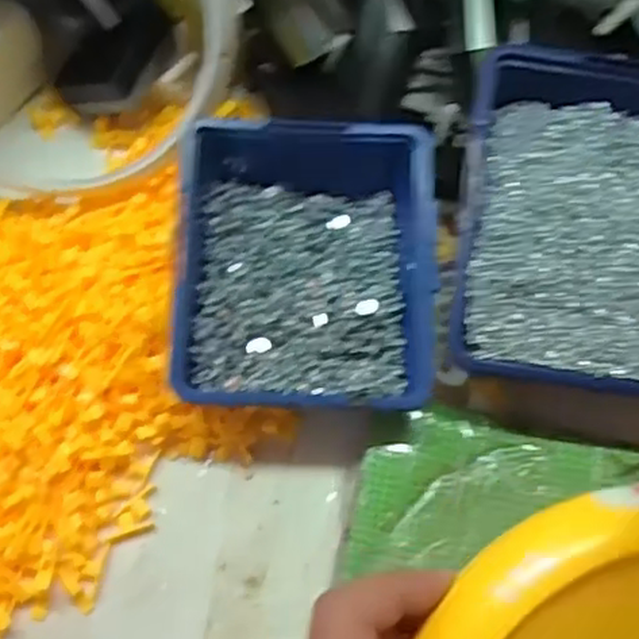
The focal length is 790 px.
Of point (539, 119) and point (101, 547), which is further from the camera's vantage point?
point (539, 119)

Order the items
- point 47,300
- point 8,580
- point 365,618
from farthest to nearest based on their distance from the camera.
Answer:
point 47,300 → point 8,580 → point 365,618

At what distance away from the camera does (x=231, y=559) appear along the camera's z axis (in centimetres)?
36.5

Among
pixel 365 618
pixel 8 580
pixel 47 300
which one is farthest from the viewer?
pixel 47 300

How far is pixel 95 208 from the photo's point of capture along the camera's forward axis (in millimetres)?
431

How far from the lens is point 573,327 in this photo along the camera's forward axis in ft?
1.20

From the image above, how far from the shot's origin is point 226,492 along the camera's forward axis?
378 millimetres

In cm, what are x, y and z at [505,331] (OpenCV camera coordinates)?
(8.6, 0.7, 36.8)

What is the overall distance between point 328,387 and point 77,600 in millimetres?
154

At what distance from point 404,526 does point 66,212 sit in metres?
0.24

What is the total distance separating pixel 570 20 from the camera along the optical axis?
441 mm

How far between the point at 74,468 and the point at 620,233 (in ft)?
0.92

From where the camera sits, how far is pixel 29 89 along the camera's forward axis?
17.96 inches

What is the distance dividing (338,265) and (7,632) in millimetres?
236

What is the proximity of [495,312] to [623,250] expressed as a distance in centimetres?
6.8

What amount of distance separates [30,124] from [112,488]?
0.730ft

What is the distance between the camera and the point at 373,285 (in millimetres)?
399

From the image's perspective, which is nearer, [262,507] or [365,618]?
[365,618]

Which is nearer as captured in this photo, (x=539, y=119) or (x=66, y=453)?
(x=66, y=453)

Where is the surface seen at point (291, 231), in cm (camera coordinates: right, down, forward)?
(-1.5, -4.4, 41.3)

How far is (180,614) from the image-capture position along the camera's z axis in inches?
14.00

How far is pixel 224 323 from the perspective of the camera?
14.88 inches

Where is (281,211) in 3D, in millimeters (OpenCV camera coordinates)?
(-20, -55, 415)
